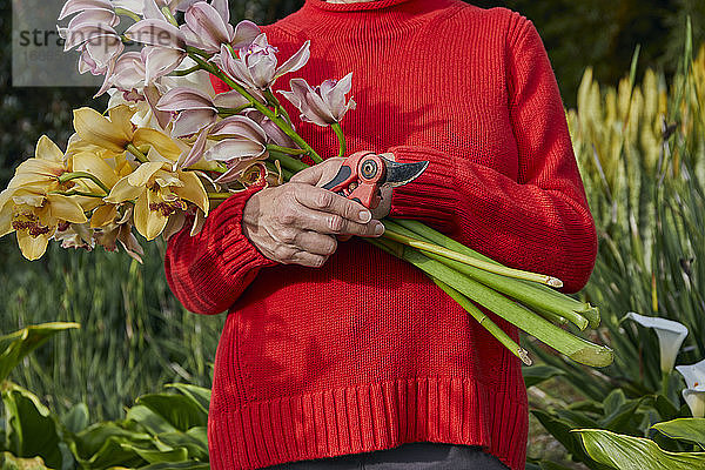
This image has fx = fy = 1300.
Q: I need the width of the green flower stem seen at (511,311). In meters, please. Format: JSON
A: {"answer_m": 0.02}
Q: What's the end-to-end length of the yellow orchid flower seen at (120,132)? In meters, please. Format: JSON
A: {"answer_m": 0.12}
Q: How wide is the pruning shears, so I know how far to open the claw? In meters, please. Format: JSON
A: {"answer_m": 0.06}
